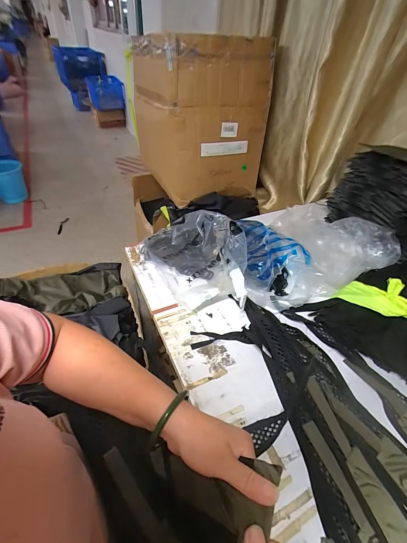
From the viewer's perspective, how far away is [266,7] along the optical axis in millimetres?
1045

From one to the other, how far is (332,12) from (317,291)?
32.45 inches

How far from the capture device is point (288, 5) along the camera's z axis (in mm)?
951

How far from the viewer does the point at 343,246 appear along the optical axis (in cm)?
76.9

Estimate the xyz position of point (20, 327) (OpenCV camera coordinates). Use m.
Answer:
(-0.198, 0.061, 0.283)

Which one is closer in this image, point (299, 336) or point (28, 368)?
point (28, 368)

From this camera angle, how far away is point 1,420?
0.213m

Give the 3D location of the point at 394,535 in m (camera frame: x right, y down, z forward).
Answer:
(0.241, 0.333, 0.330)

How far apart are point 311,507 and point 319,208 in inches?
35.07

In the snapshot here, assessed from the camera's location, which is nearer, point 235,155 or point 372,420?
point 372,420

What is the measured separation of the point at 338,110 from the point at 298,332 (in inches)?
34.53

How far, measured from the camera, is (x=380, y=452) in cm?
41.0

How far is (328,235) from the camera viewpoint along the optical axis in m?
0.783

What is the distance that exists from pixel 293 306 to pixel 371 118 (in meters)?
0.752

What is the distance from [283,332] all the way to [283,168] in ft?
3.079

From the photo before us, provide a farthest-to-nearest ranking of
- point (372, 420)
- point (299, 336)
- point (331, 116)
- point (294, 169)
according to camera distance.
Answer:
point (294, 169) > point (331, 116) > point (299, 336) > point (372, 420)

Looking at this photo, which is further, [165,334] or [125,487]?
[165,334]

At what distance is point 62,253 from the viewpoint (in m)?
1.897

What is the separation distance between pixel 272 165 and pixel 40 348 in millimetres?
1231

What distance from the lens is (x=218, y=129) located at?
1095mm

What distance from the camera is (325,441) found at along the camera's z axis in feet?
1.327

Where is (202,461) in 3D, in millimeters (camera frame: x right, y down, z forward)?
(-1, 191, 263)

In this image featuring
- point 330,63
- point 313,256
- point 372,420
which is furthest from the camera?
point 330,63
